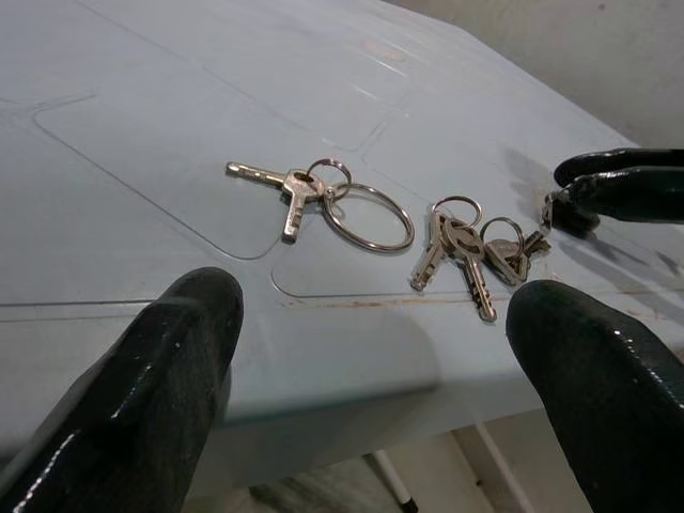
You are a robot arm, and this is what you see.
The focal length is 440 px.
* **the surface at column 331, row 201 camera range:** 18.2 cm
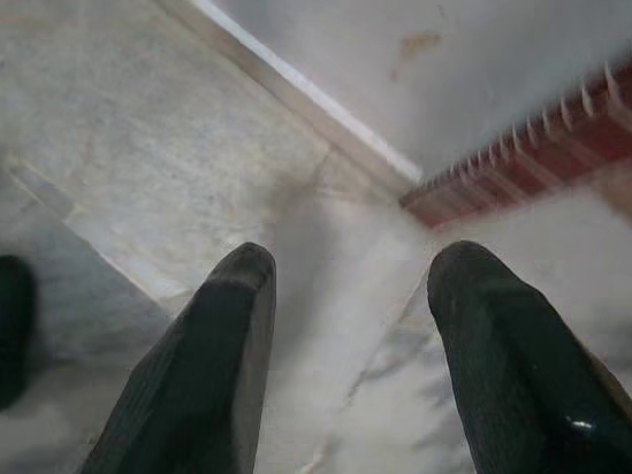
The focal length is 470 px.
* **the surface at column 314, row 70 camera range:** 55.0 cm
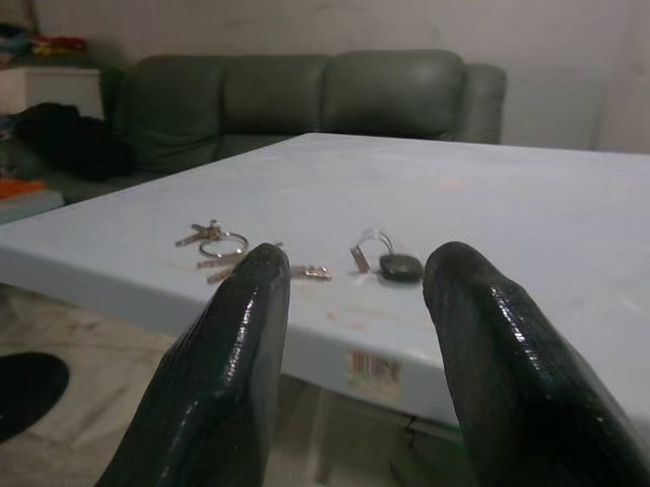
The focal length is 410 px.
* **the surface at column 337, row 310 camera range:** 25.6 cm
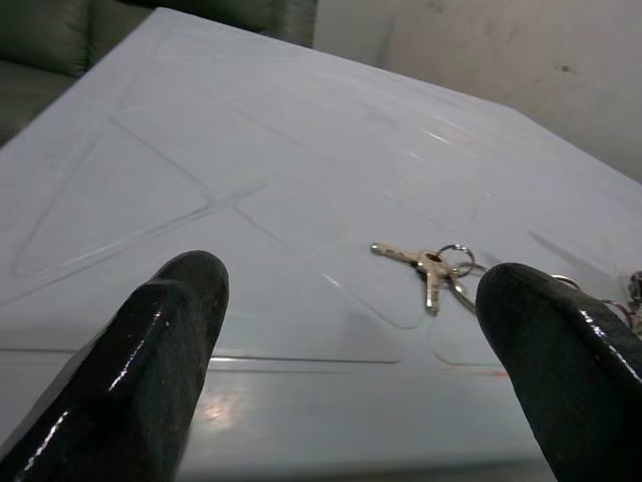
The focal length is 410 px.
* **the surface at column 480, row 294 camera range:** 10.4 cm
